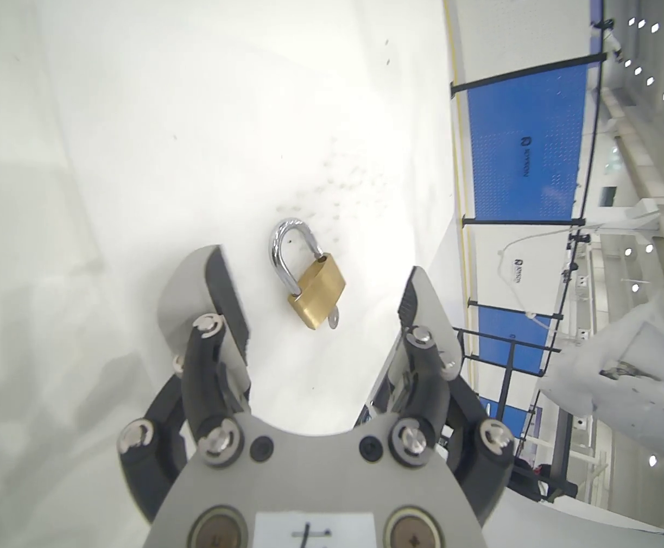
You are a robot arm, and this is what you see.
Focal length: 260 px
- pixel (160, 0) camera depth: 9 cm
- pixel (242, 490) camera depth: 5 cm
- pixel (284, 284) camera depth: 16 cm
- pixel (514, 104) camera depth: 215 cm
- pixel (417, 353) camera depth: 9 cm
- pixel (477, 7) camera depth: 185 cm
